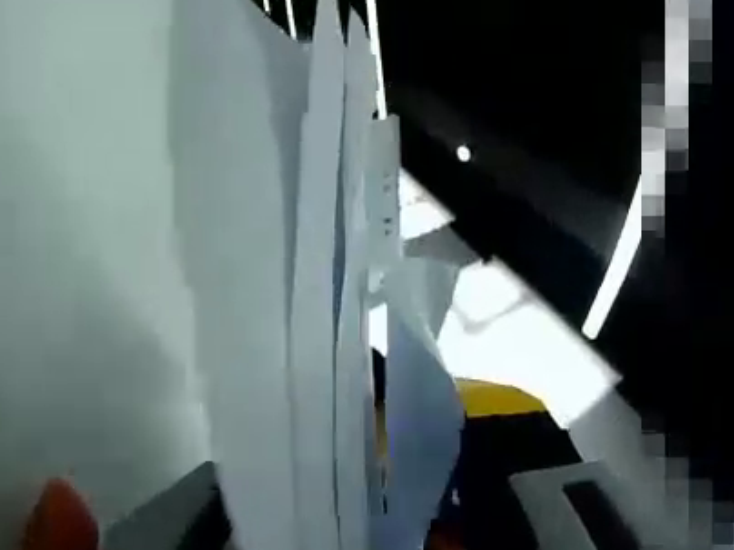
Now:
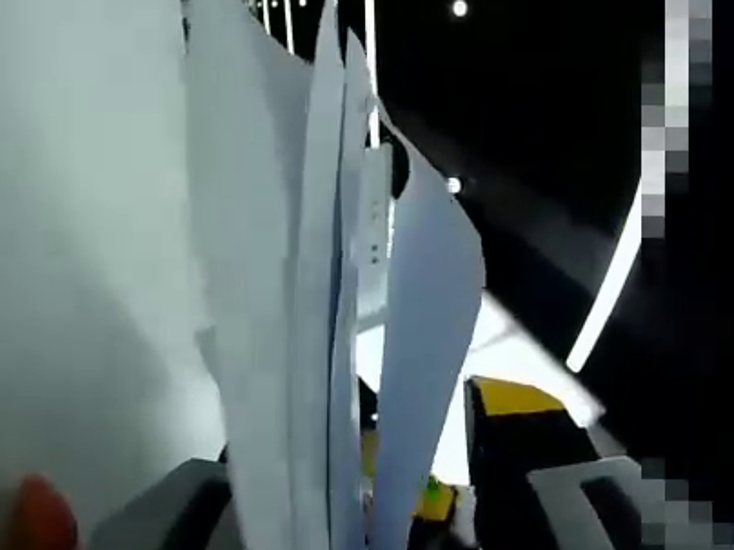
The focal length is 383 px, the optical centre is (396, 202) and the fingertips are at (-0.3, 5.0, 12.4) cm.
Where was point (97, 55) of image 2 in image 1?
[86, 48]
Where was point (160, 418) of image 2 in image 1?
[172, 418]
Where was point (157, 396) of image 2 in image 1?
[168, 396]
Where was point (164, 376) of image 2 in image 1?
[175, 375]
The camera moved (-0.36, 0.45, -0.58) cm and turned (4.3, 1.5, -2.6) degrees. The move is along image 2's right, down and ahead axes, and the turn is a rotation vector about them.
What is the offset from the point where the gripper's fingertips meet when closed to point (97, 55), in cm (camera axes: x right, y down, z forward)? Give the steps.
In image 1: (86, 48)
Lens distortion: too large to triangulate
Depth by eye ≈ 15.8 cm
Right of the camera ≈ -17.3 cm
Down from the camera ≈ -8.5 cm
From the fingertips = (right, down, depth) - fingertips = (-17.3, -8.5, 15.8) - (-0.3, 5.0, 12.4) = (-17.0, -13.5, 3.4) cm
Between the fingers? no
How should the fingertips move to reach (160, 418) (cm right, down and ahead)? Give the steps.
In image 1: (172, 418)
Lens distortion: too large to triangulate
Depth by eye ≈ 13.0 cm
Right of the camera ≈ -10.8 cm
Down from the camera ≈ 9.9 cm
From the fingertips = (right, down, depth) - fingertips = (-10.8, 9.9, 13.0) - (-0.3, 5.0, 12.4) = (-10.5, 4.9, 0.6) cm
Between the fingers? no
